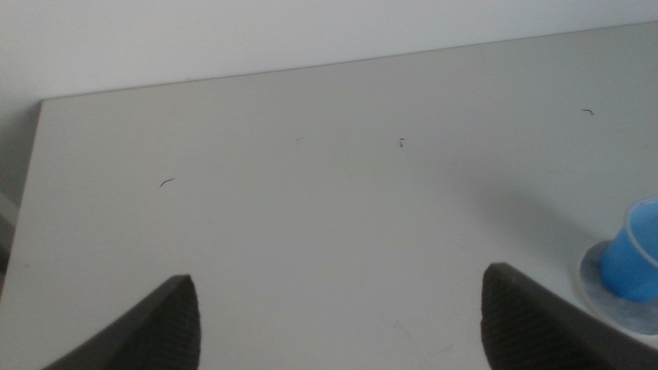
What forward advance puts the fingertips level with the cup?
A) 5.5cm
B) 13.6cm
C) 8.7cm
D) 21.3cm
Answer: D
The cup, left of the hand or right of it?
A) left
B) right
Answer: B
